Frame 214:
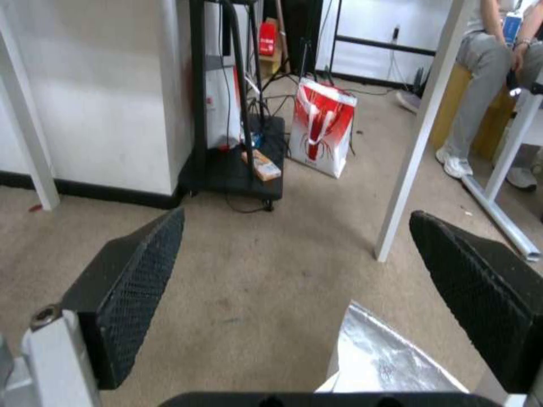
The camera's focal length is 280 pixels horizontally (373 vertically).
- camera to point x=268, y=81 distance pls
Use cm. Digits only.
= 239.1
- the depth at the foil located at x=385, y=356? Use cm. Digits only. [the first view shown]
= 43.3
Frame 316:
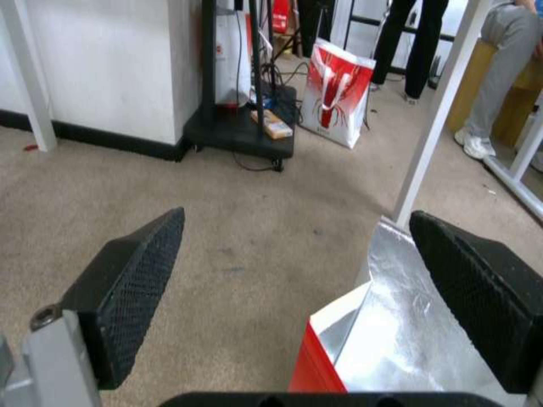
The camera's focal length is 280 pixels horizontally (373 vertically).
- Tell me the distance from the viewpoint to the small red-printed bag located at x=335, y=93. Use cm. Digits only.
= 122.4
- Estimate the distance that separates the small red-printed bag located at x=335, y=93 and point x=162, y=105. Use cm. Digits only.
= 73.1
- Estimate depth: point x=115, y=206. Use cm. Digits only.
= 78.6
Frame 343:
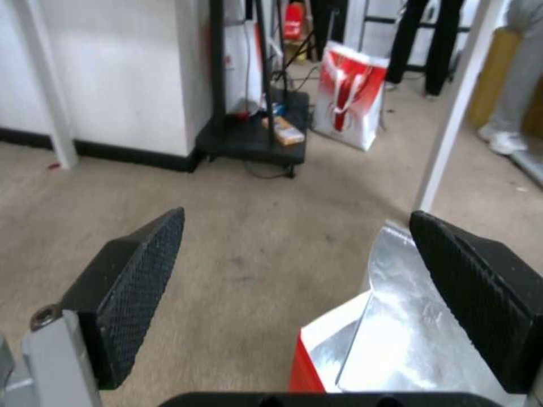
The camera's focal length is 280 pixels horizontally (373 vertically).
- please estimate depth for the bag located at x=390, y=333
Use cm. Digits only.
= 37.4
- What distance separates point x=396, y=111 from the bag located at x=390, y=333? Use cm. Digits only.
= 159.0
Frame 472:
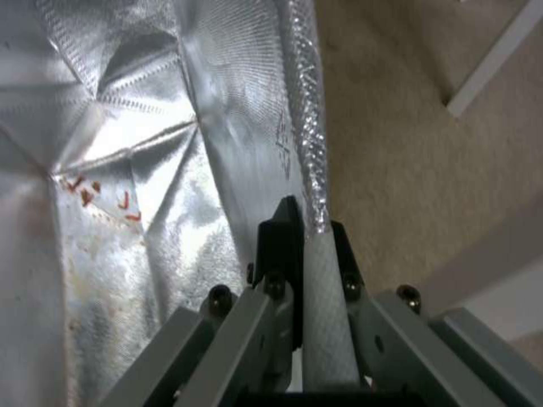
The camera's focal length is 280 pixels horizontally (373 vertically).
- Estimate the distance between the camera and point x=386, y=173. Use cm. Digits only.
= 45.9
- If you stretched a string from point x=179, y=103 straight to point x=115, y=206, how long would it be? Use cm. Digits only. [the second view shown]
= 34.4
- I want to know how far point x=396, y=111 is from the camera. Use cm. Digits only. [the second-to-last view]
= 172.0
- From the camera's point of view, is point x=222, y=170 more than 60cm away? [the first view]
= yes
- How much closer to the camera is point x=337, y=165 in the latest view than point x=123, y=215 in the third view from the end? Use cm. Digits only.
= 32.3
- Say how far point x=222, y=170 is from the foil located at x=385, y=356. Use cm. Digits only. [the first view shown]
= 87.0
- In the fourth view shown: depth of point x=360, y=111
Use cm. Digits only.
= 51.8
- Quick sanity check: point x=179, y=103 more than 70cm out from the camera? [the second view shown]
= yes
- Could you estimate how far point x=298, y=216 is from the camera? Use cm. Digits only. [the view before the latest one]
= 88.5
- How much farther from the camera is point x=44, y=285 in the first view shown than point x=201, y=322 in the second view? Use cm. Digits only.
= 20.2
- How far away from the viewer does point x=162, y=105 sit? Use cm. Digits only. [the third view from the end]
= 91.5
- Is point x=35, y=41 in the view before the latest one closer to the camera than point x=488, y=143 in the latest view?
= no
